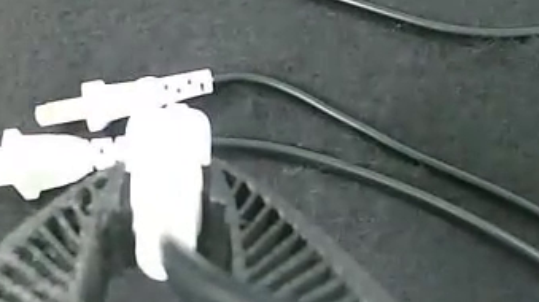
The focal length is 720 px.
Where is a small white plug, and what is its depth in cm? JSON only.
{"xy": [35, 166], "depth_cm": 21.2}
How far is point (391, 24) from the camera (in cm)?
21.6
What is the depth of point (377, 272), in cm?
19.5
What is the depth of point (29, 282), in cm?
9.9
